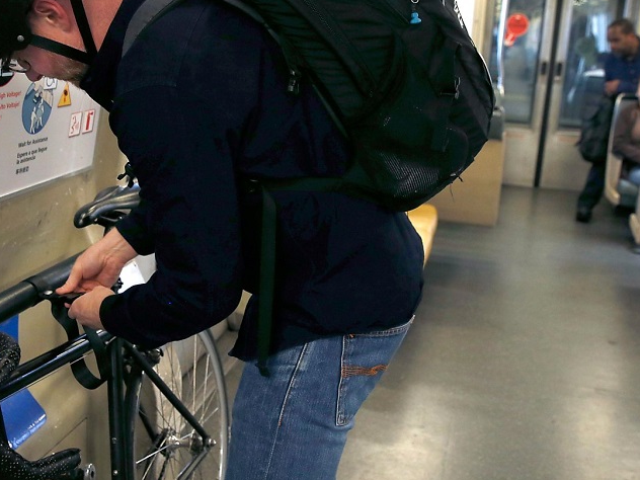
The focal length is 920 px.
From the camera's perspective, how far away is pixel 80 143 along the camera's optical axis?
259 centimetres

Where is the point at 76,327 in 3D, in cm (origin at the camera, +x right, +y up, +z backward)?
(-51, -18, -189)

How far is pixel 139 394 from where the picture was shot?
2.39m

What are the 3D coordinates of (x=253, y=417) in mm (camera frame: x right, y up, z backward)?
(-127, -341, -1744)

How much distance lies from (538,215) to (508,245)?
170 cm

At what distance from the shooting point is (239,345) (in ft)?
5.66

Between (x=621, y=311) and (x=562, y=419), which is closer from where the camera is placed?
(x=562, y=419)

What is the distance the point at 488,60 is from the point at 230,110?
8604 millimetres

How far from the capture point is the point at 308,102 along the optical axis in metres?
1.47

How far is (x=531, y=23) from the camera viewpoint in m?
11.1

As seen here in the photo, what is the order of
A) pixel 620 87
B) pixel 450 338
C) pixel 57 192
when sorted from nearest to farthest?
1. pixel 57 192
2. pixel 450 338
3. pixel 620 87

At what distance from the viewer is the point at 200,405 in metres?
3.02

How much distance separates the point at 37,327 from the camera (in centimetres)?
248

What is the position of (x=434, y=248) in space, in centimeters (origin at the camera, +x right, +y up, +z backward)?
(95, -7, -777)

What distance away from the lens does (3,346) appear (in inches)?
56.6

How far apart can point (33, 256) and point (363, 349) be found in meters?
1.13

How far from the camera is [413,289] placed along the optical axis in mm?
1734

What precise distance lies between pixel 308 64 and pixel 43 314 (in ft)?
4.58

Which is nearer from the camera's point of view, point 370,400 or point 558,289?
point 370,400

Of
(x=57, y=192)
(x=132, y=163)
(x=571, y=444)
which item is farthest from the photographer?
(x=571, y=444)

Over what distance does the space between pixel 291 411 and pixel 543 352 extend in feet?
12.2

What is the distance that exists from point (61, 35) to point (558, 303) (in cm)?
521

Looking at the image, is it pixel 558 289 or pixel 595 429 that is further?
pixel 558 289
